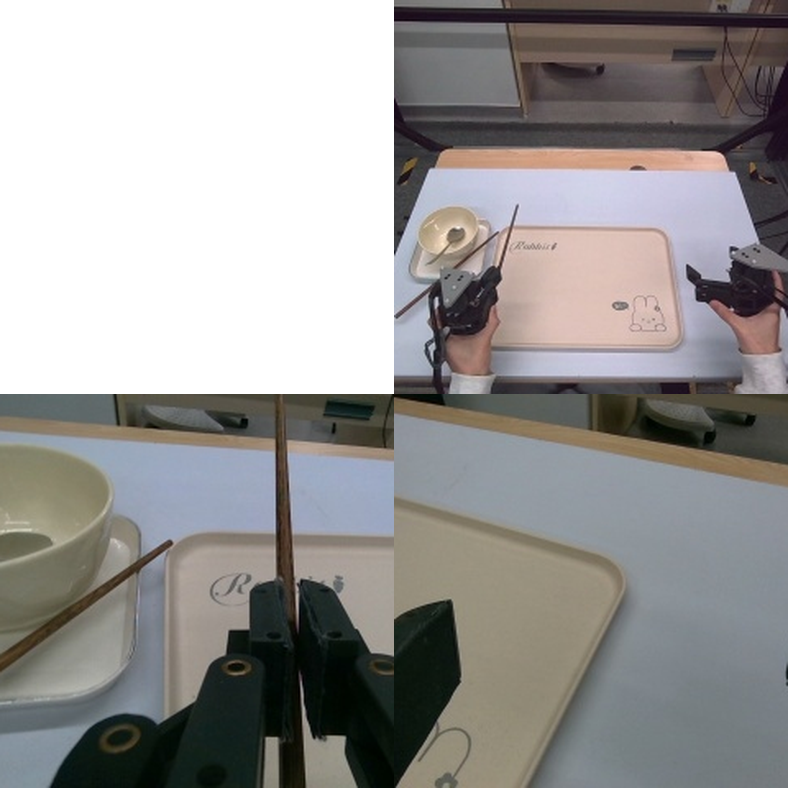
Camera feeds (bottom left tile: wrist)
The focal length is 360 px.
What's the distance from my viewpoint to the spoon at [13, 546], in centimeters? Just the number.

23

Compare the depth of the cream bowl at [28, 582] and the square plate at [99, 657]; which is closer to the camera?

cream bowl

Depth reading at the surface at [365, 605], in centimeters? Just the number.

24

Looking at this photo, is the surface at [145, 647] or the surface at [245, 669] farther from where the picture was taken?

surface at [145, 647]

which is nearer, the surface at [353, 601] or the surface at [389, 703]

surface at [389, 703]

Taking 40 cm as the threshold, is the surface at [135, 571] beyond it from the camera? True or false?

false

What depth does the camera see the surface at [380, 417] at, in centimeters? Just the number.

137

